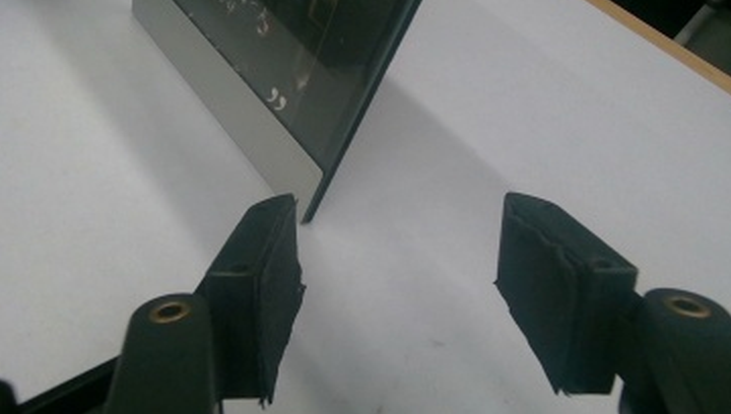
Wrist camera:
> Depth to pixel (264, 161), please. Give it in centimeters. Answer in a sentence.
Measured from the camera, pixel (264, 161) is 18.1 cm away.
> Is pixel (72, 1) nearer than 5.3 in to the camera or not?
No
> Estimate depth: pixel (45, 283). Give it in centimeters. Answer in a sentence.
Pixel (45, 283) is at a depth of 14.1 cm.
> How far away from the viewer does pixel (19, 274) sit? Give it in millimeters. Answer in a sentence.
The distance between the lens and pixel (19, 274) is 140 mm.
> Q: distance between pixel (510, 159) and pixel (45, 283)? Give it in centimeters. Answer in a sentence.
The estimated distance from pixel (45, 283) to pixel (510, 159) is 20.7 cm.
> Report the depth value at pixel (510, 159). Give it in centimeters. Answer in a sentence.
Along the camera's viewing axis, pixel (510, 159) is 23.2 cm out.
